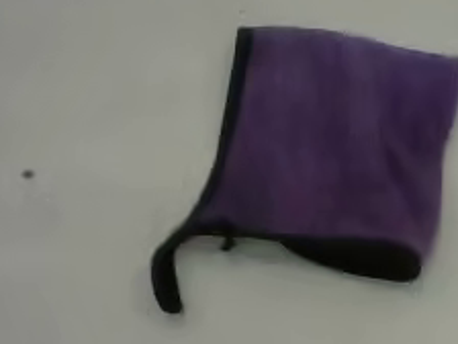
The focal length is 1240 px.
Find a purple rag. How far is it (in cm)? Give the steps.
Pixel: (338, 121)
Opposite edges: (215, 166), (440, 206)
Size in pixels = √((440 − 215)² + (206 − 166)²) = 229 px
True size ≈ 10.6 cm
Distance = focal length × true size ÷ size in pixels = 1240 × 10.6 ÷ 229 = 57.4 cm
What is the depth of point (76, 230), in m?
0.57
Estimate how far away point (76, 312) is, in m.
0.55
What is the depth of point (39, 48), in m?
0.62
